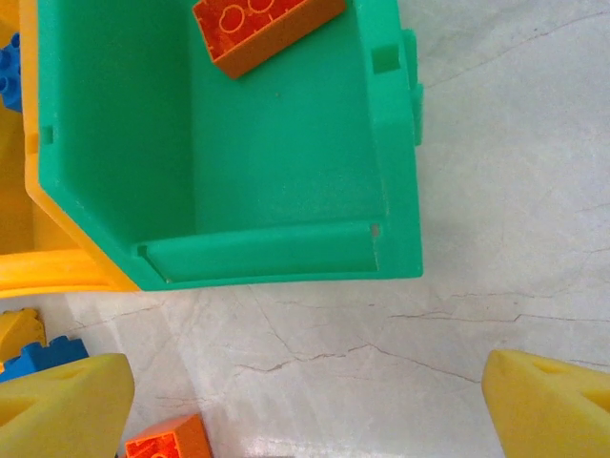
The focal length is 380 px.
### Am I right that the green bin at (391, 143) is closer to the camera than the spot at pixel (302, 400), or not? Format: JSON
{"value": true}

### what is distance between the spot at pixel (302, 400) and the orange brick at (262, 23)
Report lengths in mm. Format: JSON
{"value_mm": 175}

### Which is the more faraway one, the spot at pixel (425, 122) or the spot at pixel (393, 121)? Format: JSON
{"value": "spot at pixel (425, 122)"}

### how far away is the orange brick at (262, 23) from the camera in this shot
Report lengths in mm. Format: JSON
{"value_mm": 169}

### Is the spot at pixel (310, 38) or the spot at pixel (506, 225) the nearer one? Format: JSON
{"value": "spot at pixel (506, 225)"}

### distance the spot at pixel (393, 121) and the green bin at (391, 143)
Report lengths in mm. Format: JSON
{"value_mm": 6}

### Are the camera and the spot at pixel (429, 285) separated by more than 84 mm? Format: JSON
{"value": true}

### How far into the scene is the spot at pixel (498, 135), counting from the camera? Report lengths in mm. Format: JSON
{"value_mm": 152}

